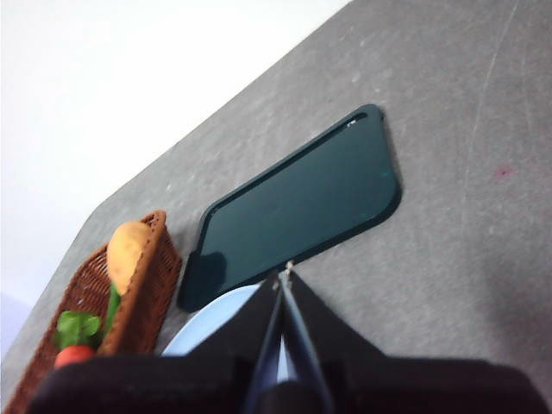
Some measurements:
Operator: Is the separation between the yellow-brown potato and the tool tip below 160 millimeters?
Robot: No
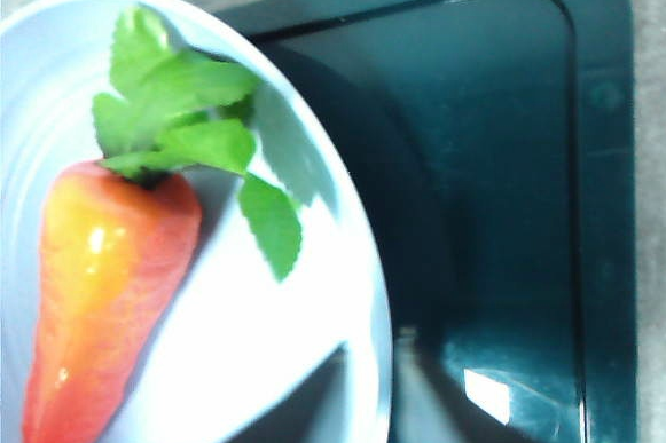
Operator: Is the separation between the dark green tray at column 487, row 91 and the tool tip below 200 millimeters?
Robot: Yes
